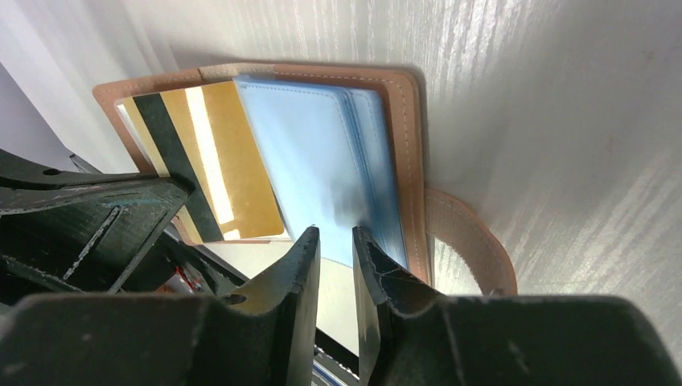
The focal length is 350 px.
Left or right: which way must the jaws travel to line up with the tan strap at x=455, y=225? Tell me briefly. The lateral correction needed for the tan strap at x=455, y=225 is to the right.
